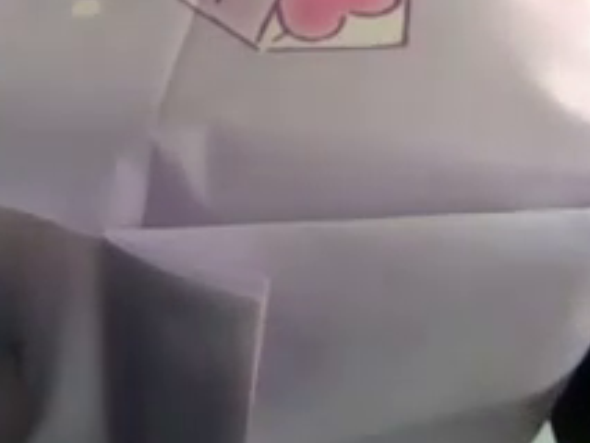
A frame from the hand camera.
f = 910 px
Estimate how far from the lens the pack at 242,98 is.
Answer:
About 3.2 inches.
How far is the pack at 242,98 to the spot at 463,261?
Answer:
~0.9 inches
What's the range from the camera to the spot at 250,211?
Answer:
The spot at 250,211 sits about 2.9 inches away.
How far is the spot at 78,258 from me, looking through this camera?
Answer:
The depth is 3.0 inches.
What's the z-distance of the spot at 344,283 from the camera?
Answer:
3.1 inches, roughly.
